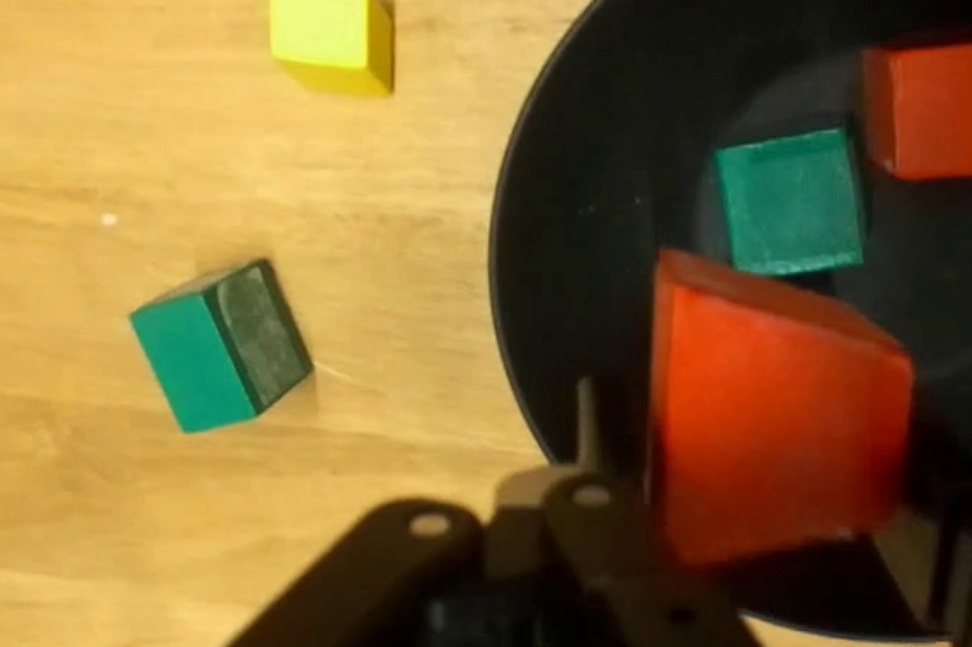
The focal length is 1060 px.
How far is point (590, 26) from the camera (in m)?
0.216
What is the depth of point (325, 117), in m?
0.307
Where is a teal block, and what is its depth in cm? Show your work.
Pixel: (791, 200)
Endpoints: (722, 215), (862, 195)
Size in the image = sqrt((862 - 722)^2 + (215 - 195)^2) = 141 px
Real size: about 3.3 cm
Depth = focal length * real size / size in the image = 1060 * 3.3 / 141 = 24.8 cm
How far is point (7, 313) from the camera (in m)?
0.362
